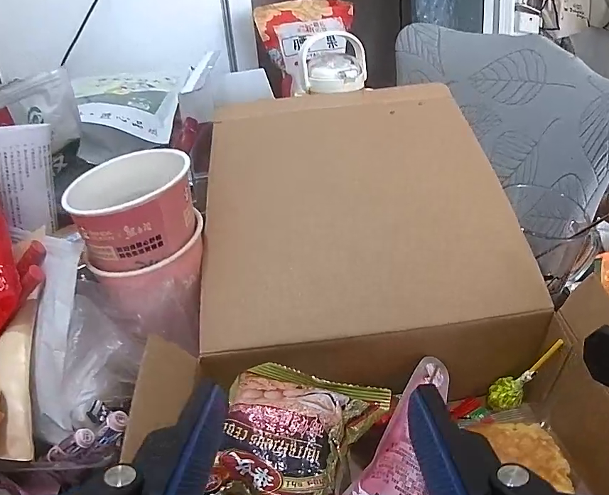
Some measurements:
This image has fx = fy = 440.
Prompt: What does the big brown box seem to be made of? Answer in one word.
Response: Cardboard

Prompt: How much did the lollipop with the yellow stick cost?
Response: I can't tell the lollipop's price from what I see.

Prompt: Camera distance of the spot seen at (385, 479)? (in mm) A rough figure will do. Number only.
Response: 191

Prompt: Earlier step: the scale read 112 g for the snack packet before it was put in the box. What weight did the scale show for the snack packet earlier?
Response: The scale showed 112 g for the snack packet.

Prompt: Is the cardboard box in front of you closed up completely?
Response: No, it's open.

